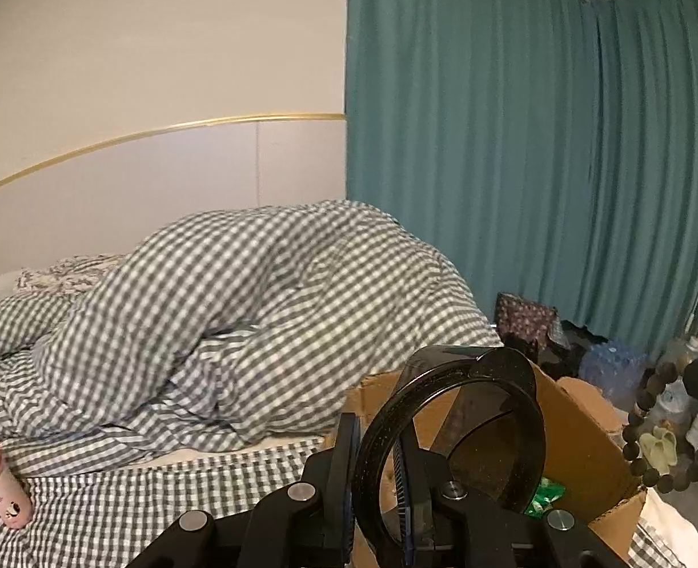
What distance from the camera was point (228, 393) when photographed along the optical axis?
1.490ft

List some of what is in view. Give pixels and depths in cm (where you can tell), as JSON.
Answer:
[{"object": "dark ring-shaped holder", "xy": [452, 452]}, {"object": "cardboard box", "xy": [587, 445], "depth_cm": 29.8}]

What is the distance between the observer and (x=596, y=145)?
1654mm

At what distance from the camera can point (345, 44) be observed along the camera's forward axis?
114.5 centimetres

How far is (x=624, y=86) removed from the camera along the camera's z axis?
1.38 m

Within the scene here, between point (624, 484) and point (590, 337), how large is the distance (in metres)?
2.11

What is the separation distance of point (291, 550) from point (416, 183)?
1541mm

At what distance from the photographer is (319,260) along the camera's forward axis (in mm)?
581

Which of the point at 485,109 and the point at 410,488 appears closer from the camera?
the point at 410,488

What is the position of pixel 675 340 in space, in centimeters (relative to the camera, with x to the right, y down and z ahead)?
(163.7, 21.0, 118.7)

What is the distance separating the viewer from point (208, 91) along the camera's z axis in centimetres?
106.5

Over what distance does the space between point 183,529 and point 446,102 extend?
1.66 meters

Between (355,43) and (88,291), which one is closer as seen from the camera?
(88,291)

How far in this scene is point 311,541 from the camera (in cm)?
6.1

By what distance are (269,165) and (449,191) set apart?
0.82 m

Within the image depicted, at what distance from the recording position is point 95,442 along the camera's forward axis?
421 mm

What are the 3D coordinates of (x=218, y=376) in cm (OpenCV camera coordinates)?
(-18.0, 12.1, 44.7)

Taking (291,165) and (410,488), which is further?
(291,165)
